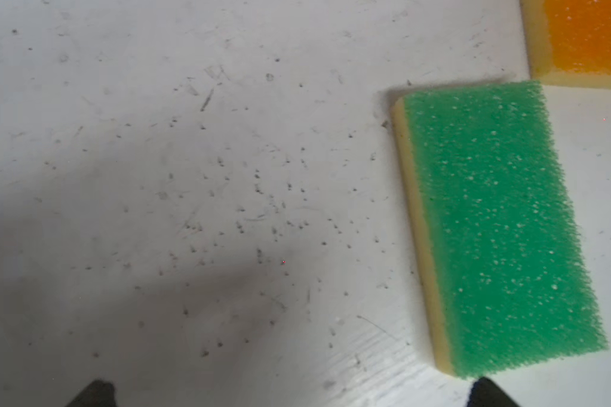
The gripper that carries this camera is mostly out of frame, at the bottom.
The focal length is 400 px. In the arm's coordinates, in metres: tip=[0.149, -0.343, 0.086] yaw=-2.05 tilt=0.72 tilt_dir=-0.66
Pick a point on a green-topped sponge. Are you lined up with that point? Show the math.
Green-topped sponge: pixel (511, 305)
Where the gripper would land if lowered vertically: (260, 340)
Error right in the picture ≈ 0.101 m
Error up in the picture ≈ 0.013 m
Picture right, in the arm's axes = (cos(yaw), sin(yaw)) = (cos(-2.05), sin(-2.05)) = (-0.461, -0.887)
Picture up, in the arm's axes = (-sin(yaw), cos(yaw)) = (0.887, -0.461)
Move = error right * picture right + error up * picture up = 0.101 * (-0.461, -0.887) + 0.013 * (0.887, -0.461) = (-0.035, -0.096) m
Goal = tip + move = (0.149, -0.343) + (-0.035, -0.096) = (0.114, -0.439) m
Distance to move = sqrt((-0.035)^2 + (-0.096)^2) = 0.102 m
Lined up (within 0.02 m)? 0.102 >= 0.02, so no
